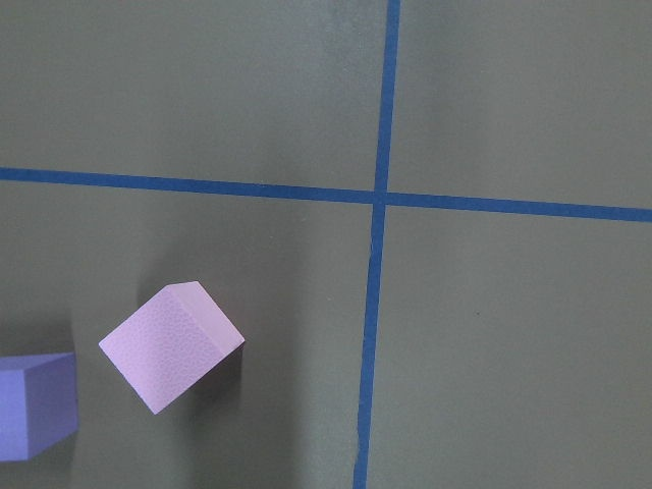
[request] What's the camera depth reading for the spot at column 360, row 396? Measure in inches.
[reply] 14.3 inches
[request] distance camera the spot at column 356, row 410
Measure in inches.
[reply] 14.3 inches
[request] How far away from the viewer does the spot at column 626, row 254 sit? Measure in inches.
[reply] 14.0 inches
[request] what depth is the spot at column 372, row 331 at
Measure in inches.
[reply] 14.3 inches
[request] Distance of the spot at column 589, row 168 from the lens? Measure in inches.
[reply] 14.1 inches
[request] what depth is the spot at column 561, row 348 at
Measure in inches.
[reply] 14.1 inches
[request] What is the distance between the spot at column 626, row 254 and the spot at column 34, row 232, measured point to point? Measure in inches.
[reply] 18.2 inches
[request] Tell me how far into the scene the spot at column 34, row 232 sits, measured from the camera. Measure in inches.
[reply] 14.8 inches
